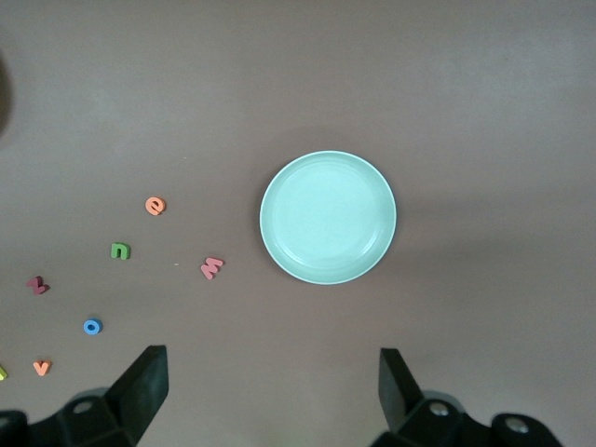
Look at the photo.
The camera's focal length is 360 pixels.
Work out how far left or right the blue plate at (328,207) is from the claw.
[A] right: 6 centimeters
[B] left: 6 centimeters
=> A
Give the vertical distance between the gripper's pointing direction and the blue plate at (328,207) in the hand-mounted camera view.
[A] up: 4 centimeters
[B] down: 4 centimeters
=> A
How much more forward travel do the fingers need to be level with the blue plate at (328,207)?
[A] 38 centimeters
[B] 16 centimeters
[C] 25 centimeters
=> A
